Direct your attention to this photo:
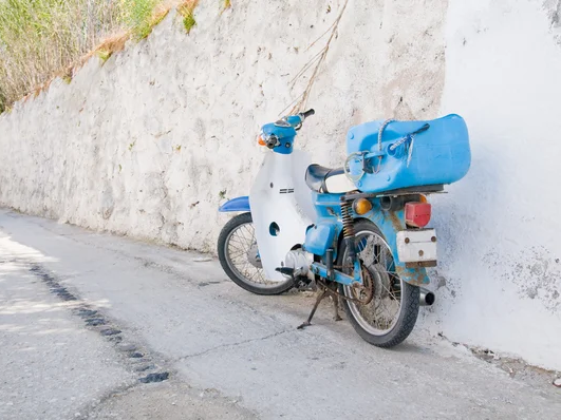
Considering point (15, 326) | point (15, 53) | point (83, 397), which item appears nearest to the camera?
point (83, 397)

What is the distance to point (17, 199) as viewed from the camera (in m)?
15.9

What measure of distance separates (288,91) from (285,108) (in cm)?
16

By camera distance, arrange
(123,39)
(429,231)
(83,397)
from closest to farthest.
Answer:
(83,397)
(429,231)
(123,39)

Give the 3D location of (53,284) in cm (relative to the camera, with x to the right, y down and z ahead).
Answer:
(-200, 65, 486)

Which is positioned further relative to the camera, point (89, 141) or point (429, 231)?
point (89, 141)

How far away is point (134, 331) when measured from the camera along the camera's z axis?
3467 millimetres

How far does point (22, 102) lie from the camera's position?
1596cm

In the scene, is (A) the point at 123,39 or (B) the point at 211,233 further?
(A) the point at 123,39

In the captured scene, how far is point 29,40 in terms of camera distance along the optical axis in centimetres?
1510

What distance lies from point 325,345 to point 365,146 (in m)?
1.17

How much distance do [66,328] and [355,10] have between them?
3.24m

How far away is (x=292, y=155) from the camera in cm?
426

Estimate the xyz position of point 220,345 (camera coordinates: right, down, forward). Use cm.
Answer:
(-35, 79, 322)

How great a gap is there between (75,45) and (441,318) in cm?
1286

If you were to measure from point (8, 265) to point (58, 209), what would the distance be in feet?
21.7

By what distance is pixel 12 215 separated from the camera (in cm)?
1373

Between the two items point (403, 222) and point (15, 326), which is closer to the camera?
point (403, 222)

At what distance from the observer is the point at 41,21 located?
46.1 ft

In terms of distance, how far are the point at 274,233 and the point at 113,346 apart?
5.05 ft

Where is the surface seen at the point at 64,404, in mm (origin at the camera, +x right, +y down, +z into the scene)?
(-936, 847, 2404)

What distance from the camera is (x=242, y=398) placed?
250cm

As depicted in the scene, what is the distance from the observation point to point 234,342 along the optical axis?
3284mm
